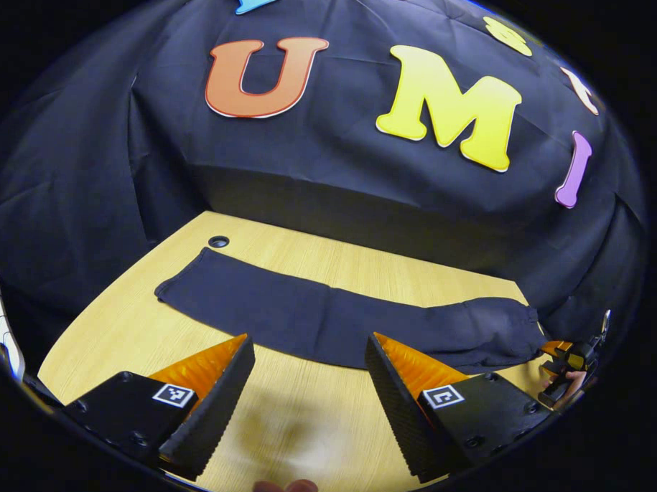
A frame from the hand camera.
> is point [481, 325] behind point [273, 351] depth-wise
yes
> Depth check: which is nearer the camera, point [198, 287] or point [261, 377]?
point [261, 377]
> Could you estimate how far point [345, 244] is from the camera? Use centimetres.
63 centimeters
